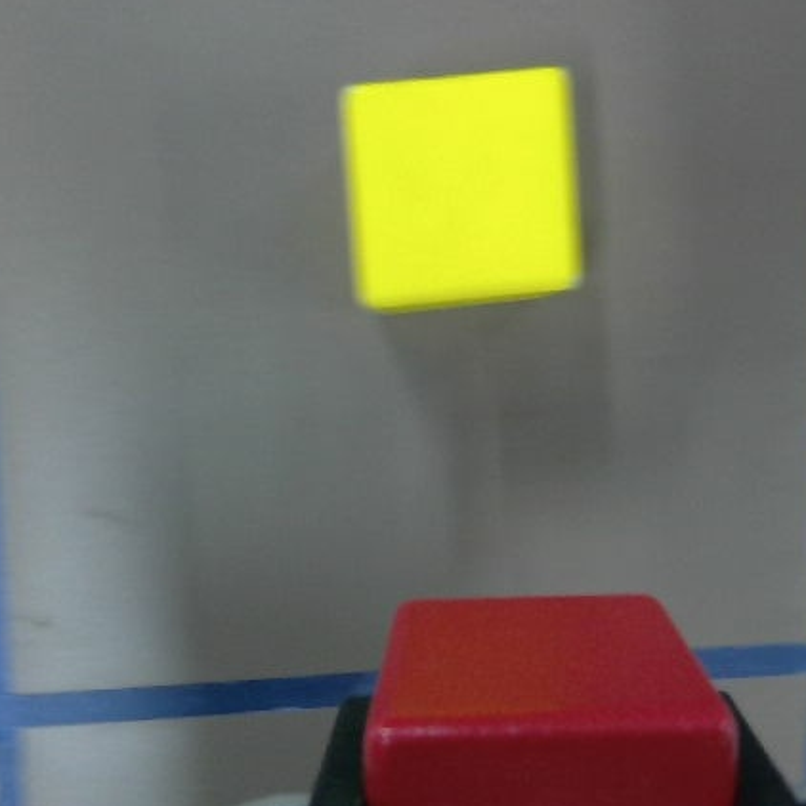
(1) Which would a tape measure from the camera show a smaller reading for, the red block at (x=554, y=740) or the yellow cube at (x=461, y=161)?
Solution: the red block
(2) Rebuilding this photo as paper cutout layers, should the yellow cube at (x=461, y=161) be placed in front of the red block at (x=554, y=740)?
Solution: no
